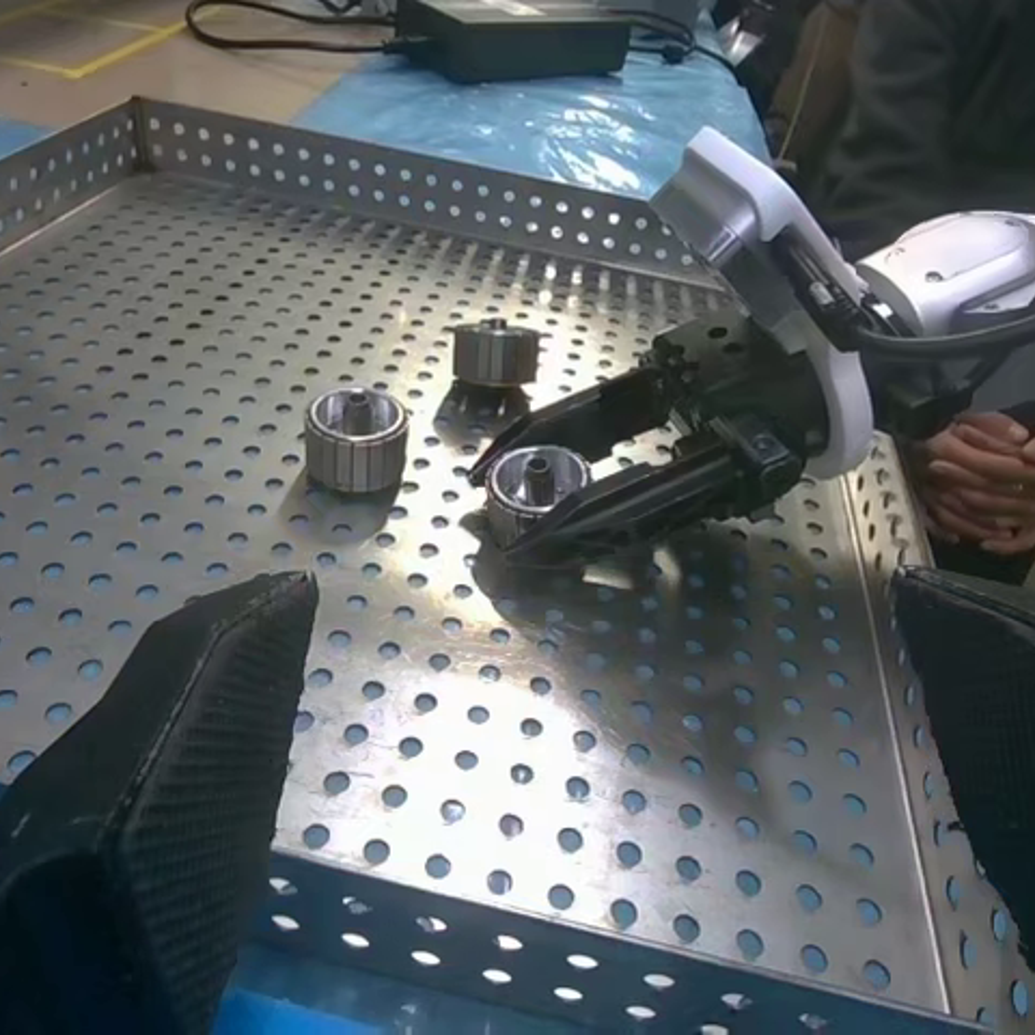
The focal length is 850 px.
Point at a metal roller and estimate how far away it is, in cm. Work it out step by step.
Pixel: (354, 425)
Edges: (357, 389), (357, 492)
Apparent size = 492 - 389 = 103 px
Real size ≈ 3.7 cm
Distance = focal length * real size / apparent size = 850 * 3.7 / 103 = 30.5 cm
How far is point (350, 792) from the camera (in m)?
0.207
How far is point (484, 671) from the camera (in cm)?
24.2
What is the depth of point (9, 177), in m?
0.400
